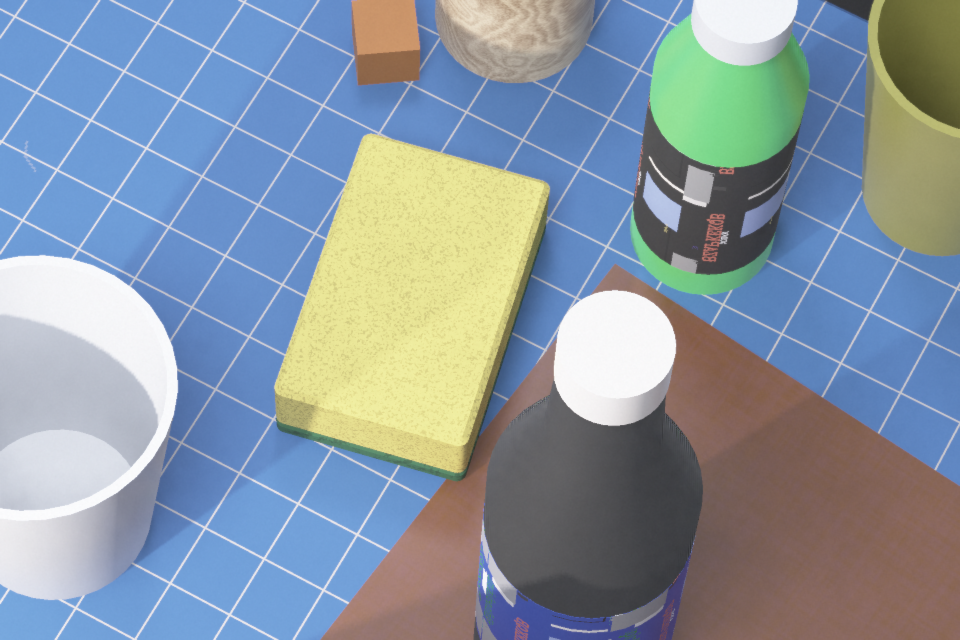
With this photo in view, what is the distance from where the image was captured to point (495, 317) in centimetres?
111.6

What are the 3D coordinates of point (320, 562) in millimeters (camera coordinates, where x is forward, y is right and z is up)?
(1113, -50, -76)

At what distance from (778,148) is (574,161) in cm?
11.6

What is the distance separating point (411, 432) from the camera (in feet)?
3.61

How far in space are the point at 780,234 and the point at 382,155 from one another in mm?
136

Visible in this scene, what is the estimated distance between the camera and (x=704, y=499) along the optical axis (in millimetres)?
1126

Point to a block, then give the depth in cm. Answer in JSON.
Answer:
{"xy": [385, 41], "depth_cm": 117.1}

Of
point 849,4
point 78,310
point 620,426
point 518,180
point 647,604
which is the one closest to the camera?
point 620,426

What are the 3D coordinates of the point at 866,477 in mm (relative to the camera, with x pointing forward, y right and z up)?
(1131, 123, -50)

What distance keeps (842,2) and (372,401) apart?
0.74 m

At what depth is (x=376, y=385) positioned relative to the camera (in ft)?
3.63

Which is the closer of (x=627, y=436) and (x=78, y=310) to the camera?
(x=627, y=436)

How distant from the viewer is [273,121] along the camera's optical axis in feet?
3.87

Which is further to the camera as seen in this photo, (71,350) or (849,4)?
(849,4)

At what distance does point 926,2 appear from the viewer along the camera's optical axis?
3.676 feet

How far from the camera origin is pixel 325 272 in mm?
1121

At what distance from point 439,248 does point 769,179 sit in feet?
0.36

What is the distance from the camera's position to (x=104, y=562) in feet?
3.54
